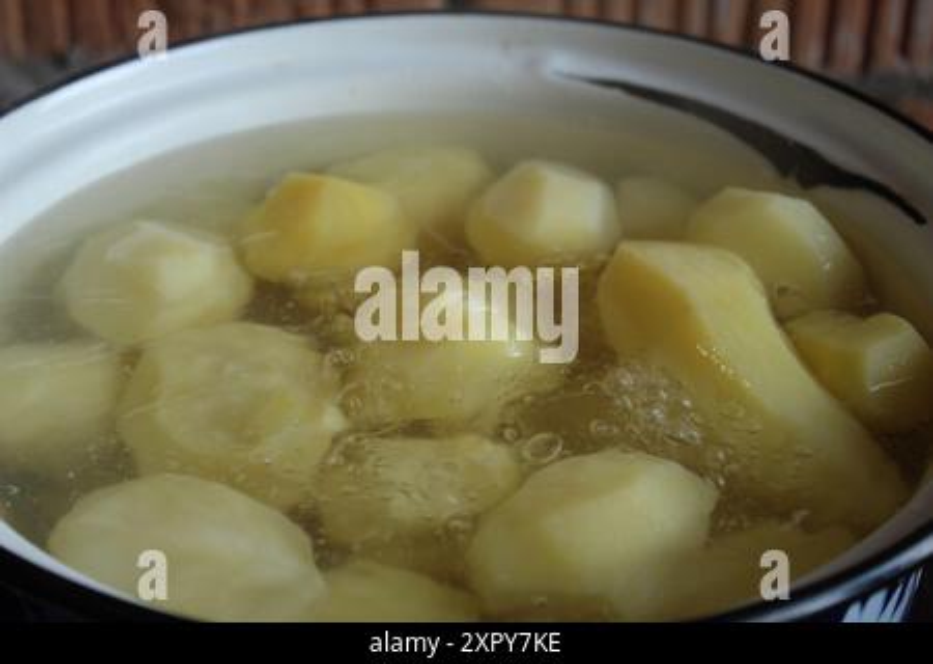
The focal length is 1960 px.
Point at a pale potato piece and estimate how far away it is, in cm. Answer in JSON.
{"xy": [745, 382], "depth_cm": 46.4}
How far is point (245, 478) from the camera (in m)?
0.457
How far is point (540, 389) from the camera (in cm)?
48.3
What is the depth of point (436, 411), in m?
0.474
